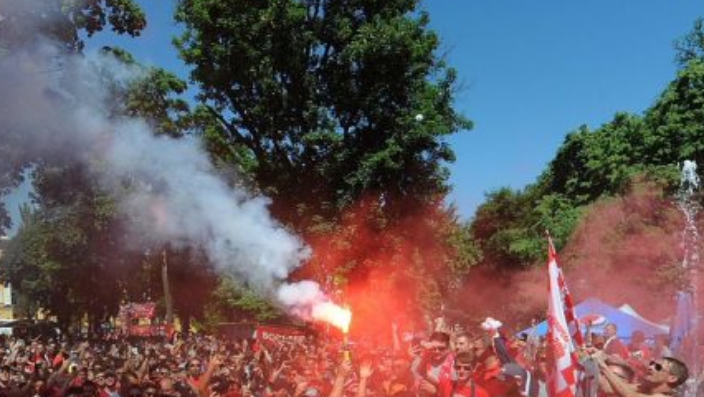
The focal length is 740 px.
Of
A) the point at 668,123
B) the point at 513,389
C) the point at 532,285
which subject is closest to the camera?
the point at 513,389

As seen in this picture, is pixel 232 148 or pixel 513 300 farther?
pixel 513 300

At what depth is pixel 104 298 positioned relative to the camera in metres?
49.9

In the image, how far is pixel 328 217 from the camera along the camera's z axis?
76.3 feet

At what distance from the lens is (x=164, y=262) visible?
3455cm

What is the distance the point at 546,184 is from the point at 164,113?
111ft

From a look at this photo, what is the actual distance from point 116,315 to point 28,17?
43.5 metres

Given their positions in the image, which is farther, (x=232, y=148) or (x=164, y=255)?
(x=164, y=255)

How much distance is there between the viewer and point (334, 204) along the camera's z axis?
23.4 m

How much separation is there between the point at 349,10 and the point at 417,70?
9.44ft

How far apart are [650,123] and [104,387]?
32252 millimetres

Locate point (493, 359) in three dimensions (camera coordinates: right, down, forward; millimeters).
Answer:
(1612, 1860, 8591)

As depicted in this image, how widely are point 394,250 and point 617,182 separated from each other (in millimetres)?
16733

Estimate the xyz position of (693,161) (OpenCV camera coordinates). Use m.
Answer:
(14.81, -1.54, 34.23)

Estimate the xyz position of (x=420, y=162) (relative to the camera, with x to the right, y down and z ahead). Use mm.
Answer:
(2170, -1120, 24488)

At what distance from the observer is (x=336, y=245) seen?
2248 centimetres

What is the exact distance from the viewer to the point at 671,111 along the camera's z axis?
36.5 metres

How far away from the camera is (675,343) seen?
15.6m

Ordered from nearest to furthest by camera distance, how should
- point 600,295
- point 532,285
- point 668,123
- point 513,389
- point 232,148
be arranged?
point 513,389
point 232,148
point 600,295
point 668,123
point 532,285

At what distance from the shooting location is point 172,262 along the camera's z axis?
3597cm

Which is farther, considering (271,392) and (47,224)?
(47,224)

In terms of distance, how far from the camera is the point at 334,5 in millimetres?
24094

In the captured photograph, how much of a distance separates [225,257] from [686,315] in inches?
455
